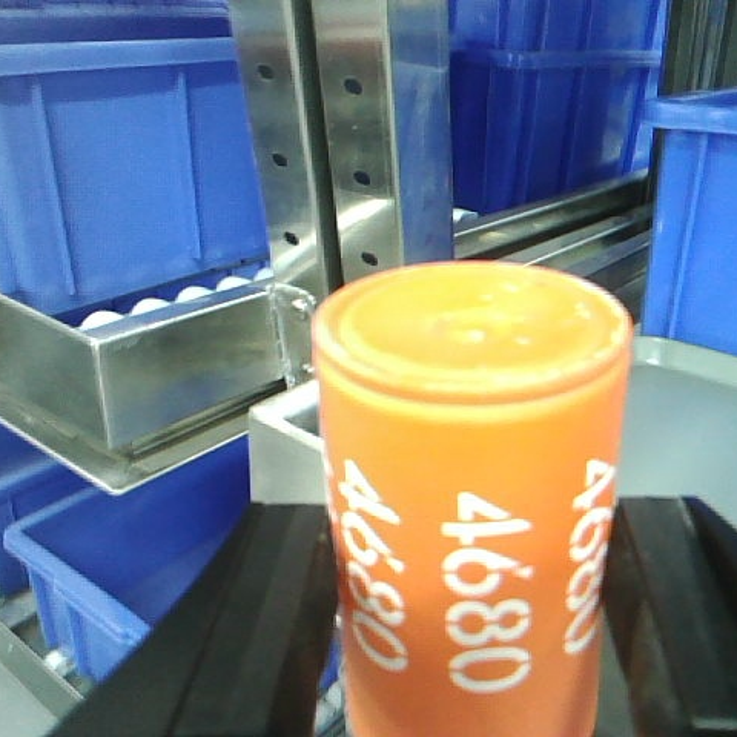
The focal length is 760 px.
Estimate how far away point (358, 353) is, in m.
0.092
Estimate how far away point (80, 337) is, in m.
0.450
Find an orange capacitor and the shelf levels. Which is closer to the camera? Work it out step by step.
Orange capacitor: pixel (470, 386), depth ≈ 8.6 cm
Shelf levels: pixel (183, 367), depth ≈ 47.7 cm
Comparison: 8.6 < 47.7
Closer to the camera: orange capacitor
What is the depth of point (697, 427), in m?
0.426
